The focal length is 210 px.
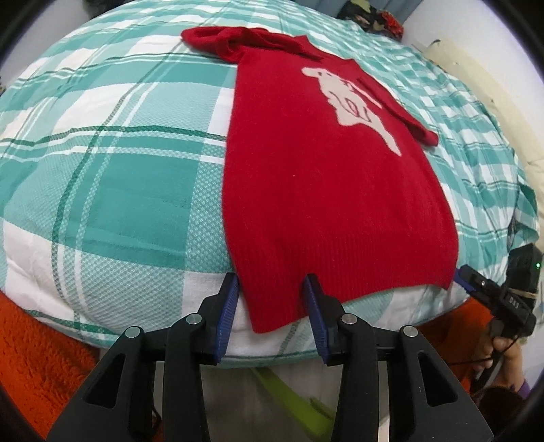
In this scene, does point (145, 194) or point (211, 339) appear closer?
point (211, 339)

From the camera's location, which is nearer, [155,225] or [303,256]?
[155,225]

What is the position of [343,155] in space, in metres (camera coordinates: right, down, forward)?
(0.066, -0.062, 0.173)

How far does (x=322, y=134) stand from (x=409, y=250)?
140 mm

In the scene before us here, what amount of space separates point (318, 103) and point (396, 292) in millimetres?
215

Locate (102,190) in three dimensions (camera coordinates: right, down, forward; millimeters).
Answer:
(-107, -22, 102)

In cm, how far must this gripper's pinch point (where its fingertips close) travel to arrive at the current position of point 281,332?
4.4

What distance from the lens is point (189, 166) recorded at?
12.7 cm

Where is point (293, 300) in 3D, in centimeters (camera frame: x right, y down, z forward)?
(1.4, 4.7, 12.3)

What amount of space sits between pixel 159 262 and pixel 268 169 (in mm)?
93

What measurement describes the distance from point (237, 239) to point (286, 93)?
0.17m

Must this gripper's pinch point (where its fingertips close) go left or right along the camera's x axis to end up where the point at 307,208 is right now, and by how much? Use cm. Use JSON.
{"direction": "right", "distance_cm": 2.6}

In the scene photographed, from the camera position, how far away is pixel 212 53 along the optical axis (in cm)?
21.0

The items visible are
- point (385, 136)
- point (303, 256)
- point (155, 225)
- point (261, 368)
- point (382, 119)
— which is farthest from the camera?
point (261, 368)

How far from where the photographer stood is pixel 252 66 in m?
0.20

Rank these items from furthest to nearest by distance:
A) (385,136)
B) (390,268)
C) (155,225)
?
(385,136) → (390,268) → (155,225)

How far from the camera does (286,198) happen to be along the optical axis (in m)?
0.14

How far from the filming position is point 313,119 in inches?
7.18

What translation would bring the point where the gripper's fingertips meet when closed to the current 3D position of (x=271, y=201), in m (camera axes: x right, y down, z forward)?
(0.002, -0.049, 0.001)

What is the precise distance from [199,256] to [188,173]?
54 millimetres

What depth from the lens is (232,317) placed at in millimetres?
96

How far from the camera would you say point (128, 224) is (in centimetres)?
10.3

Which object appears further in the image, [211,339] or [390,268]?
[390,268]

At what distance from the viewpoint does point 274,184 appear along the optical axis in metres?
0.14

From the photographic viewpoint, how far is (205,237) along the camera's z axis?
0.384 ft

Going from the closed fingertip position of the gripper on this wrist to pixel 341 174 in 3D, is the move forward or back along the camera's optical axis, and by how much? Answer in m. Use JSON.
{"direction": "forward", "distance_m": 0.032}

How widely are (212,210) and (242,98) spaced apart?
4.68 inches
